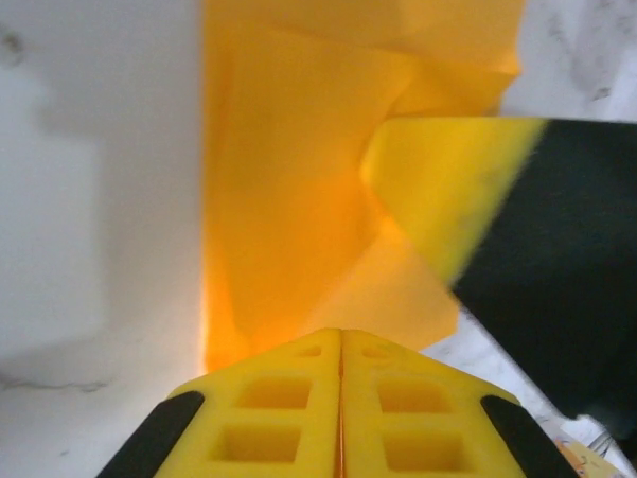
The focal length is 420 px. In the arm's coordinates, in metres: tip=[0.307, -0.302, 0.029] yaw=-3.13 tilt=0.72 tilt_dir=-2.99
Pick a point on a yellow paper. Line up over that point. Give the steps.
Yellow paper: pixel (319, 54)
Where the gripper would land: (298, 315)
Offset right in the picture ≈ 0.007 m
Offset up in the picture ≈ 0.063 m
Picture right, in the arm's axes = (cos(yaw), sin(yaw)) = (cos(-3.13), sin(-3.13)) = (-1.000, -0.012)
Picture up, in the arm's axes = (-sin(yaw), cos(yaw)) = (0.012, -1.000)
Move = offset right * picture right + offset up * picture up = 0.007 * (-1.000, -0.012) + 0.063 * (0.012, -1.000) = (-0.006, -0.063) m
Target = tip + move = (0.307, -0.302) + (-0.006, -0.063) = (0.301, -0.365) m
Distance to move = sqrt((-0.006)^2 + (-0.063)^2) = 0.063 m
Already lined up (within 0.02 m)? 0.063 >= 0.02, so no
